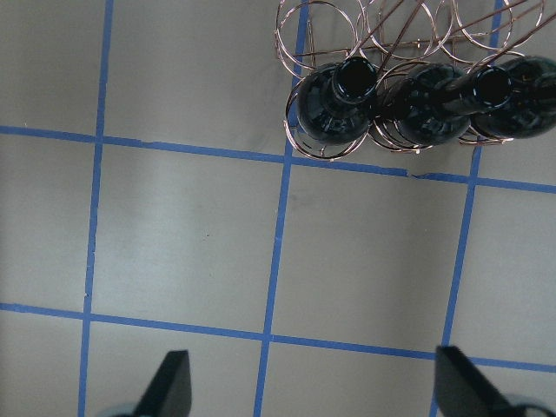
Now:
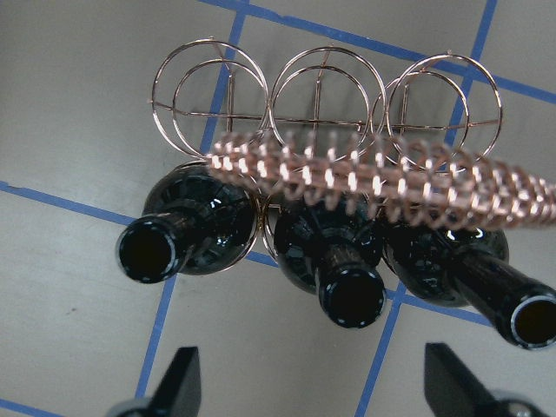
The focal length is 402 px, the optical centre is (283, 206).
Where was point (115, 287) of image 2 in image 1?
[239, 211]
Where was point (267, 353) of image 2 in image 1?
[370, 245]
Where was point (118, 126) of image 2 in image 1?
[223, 78]
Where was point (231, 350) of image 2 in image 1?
[340, 248]
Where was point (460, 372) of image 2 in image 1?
on the gripper
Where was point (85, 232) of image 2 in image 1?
[208, 169]
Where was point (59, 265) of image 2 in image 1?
[191, 200]
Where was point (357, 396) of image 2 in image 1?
[450, 270]
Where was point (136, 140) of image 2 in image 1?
[239, 86]
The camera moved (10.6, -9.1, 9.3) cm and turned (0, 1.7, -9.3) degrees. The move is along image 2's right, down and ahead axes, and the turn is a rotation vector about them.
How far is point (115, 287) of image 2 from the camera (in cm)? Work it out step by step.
Match in image 1: (239, 211)
Lens distortion: small
With the camera's turn undone = (239, 211) rotated by (0, -1.7, 9.3) degrees = (227, 203)
Shift in x = 227 - 115 = 112 px
Pixels from centre = 227 - 283 = -56 px
Depth = (focal length * move right - pixels from centre * move ahead) / shift = (402 * 10.6 - (-56) * 9.3) / 112 = (4261.2 - (-520.8)) / 112 = 4782 / 112 = 42.7 cm
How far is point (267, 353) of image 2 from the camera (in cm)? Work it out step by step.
Match in image 1: (370, 245)
Lens distortion: small
With the camera's turn undone = (370, 245) rotated by (0, -1.7, 9.3) degrees = (350, 257)
Shift in y = 257 - 353 = -96 px
Pixels from centre = 257 - 206 = 51 px
Depth = (focal length * move down - pixels from centre * move ahead) / shift = (402 * (-9.1) - 51 * 9.3) / (-96) = (-3658.2 - 474.3) / (-96) = -4132.5 / (-96) = 43.0 cm
